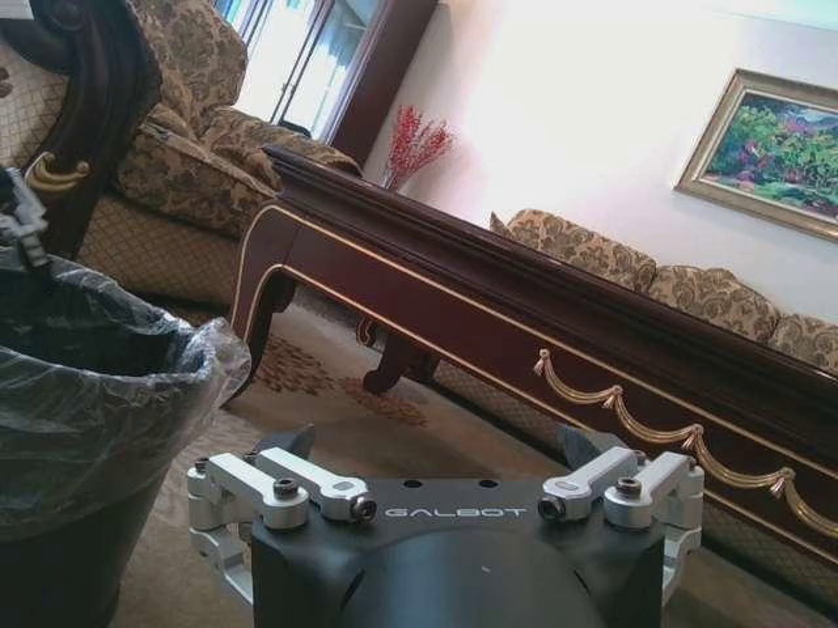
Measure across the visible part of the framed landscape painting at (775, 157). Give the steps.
True size: about 65.6 cm
Opposite edges: (756, 215), (800, 82)
Size in pixels = sqrt((800 - 756)^2 + (215 - 82)^2) = 140 px
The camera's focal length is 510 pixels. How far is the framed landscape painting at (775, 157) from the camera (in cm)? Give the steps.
Depth = focal length * true size / size in pixels = 510 * 65.6 / 140 = 239.0 cm
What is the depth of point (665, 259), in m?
2.589
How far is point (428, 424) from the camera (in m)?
1.546
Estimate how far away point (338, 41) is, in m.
3.066
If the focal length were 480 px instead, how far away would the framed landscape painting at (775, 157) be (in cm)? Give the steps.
Depth = focal length * true size / size in pixels = 480 * 65.6 / 140 = 224.9 cm
